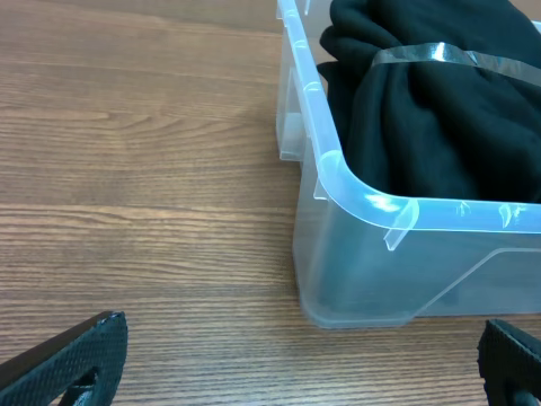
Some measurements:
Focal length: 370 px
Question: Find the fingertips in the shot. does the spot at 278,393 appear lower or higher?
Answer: lower

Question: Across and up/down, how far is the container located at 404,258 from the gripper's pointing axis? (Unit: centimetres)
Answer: right: 4.8 cm, down: 2.6 cm

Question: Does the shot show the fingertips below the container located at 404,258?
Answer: yes

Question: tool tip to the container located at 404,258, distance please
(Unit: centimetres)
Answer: ~9.1 cm

